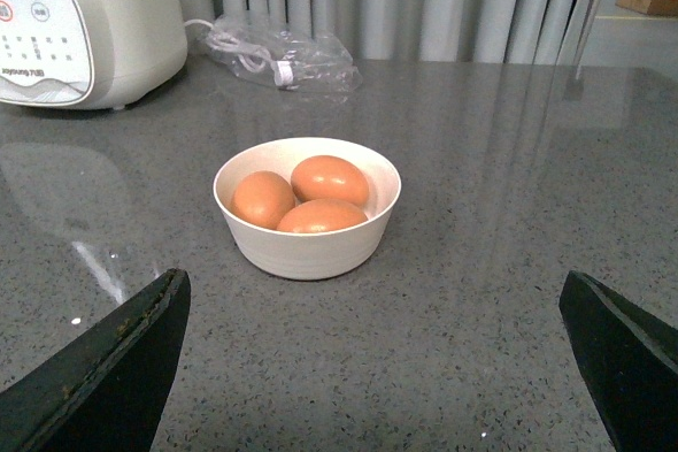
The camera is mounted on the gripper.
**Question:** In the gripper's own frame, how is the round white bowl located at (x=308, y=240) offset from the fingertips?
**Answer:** left: 2.0 cm; down: 8.2 cm; forward: 12.3 cm

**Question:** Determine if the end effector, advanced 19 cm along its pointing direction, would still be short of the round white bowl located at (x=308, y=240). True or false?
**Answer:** false

